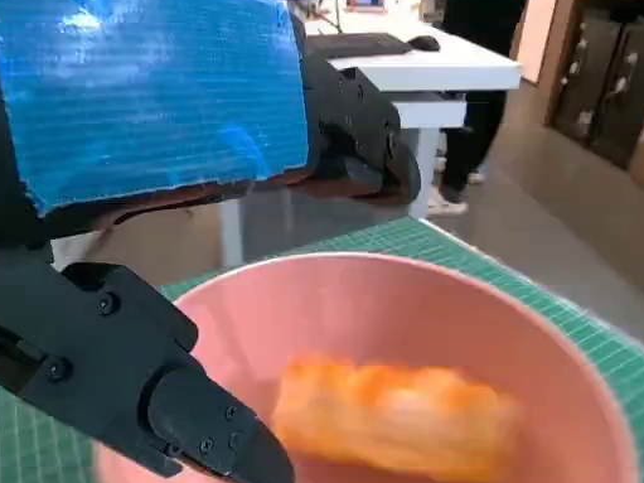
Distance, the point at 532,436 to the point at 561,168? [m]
Best guess: 2.61 metres.
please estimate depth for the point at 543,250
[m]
1.85 metres, roughly.
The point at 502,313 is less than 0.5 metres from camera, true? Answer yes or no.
yes
